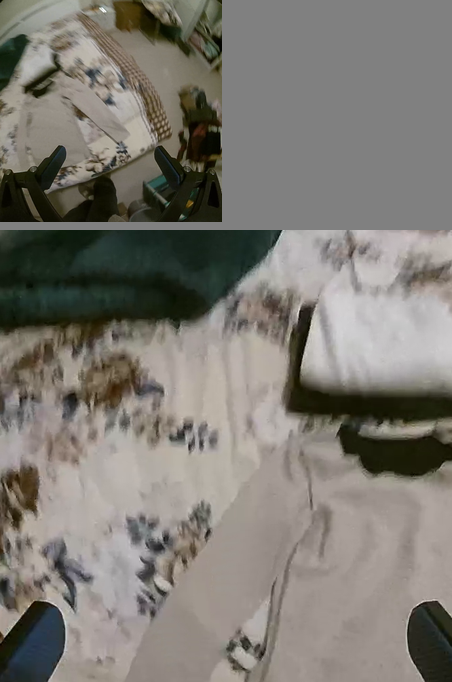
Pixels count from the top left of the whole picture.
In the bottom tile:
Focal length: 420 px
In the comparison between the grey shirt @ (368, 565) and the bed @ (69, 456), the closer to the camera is the grey shirt.
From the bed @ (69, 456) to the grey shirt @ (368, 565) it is 19.3 inches.
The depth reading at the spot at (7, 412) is 29.7 inches.
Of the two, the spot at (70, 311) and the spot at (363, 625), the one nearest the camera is the spot at (363, 625).
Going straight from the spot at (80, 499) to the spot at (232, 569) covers 10.4 inches.
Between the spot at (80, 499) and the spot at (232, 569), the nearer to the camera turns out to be the spot at (232, 569).
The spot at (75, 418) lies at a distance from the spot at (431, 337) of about 23.8 inches.
